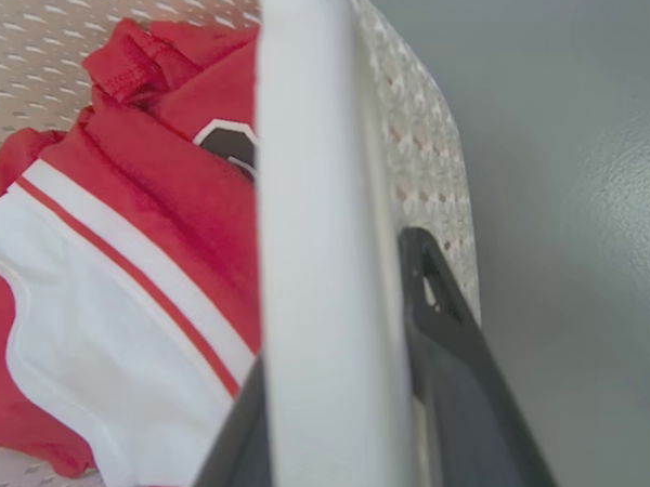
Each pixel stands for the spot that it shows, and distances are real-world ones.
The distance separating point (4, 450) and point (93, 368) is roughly 99 mm.
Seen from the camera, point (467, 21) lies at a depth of 209 mm.
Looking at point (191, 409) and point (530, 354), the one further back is point (530, 354).
